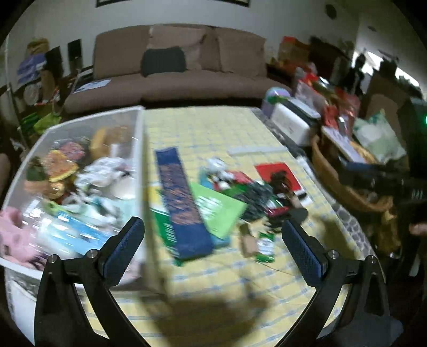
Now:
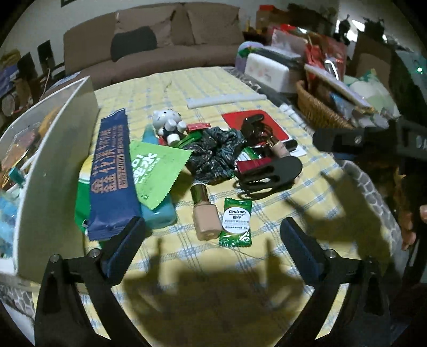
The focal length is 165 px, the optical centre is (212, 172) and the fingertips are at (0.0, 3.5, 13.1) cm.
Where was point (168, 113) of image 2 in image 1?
[220, 165]
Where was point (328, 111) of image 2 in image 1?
[333, 172]
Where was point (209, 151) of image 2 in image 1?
[252, 200]
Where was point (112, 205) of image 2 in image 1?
[193, 234]
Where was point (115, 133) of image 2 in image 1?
[176, 172]
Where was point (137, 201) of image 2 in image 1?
[206, 232]
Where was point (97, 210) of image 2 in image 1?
[182, 237]
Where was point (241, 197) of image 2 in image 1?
[268, 232]
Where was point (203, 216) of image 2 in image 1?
[249, 244]
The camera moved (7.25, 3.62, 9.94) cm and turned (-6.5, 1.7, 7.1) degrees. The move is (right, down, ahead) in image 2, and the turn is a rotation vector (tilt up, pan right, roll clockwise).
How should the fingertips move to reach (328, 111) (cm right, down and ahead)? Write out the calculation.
In image 1: (333, 172)
Lens distortion: too large to triangulate
Estimated depth ≈ 22.1 cm
Right of the camera ≈ 20.3 cm
Down from the camera ≈ -10.6 cm
From the fingertips = (right, down, depth) − fingertips = (20.3, -10.6, 22.1) − (0.0, 3.5, 13.1) = (20.3, -14.1, 9.0) cm
If I closed now, would that point be between the fingertips? no
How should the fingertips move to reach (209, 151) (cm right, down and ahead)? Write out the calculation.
In image 1: (252, 200)
Lens distortion: too large to triangulate
Estimated depth ≈ 19.9 cm
Right of the camera = (x − centre x) × depth / focal length = (209 − 212) × 19.9 / 165 = -0.4 cm
Down from the camera = (y − centre y) × depth / focal length = (151 − 172) × 19.9 / 165 = -2.5 cm
From the fingertips = (right, down, depth) − fingertips = (-0.4, -2.5, 19.9) − (0.0, 3.5, 13.1) = (-0.4, -6.0, 6.8) cm
If I closed now, would that point be between the fingertips? no
